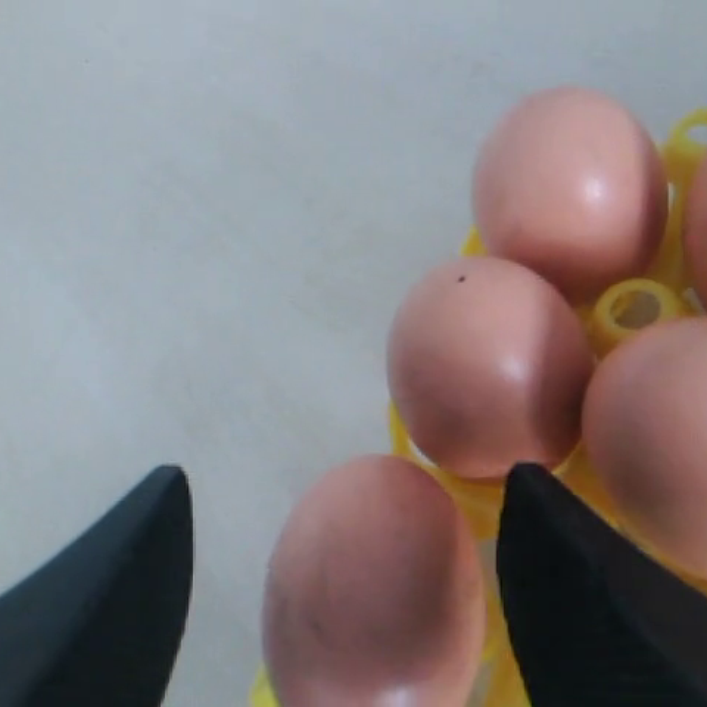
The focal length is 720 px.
Q1. If the arm jogs its gripper a bit to the right in the camera image, does that move it toward or away from the brown egg located at column 704, row 408?
A1. Toward

Q2. Suppose the image were accidentally flipped top-to-bottom. On which side of centre would the brown egg located at column 704, row 408 then be, left or right?
A2. Right

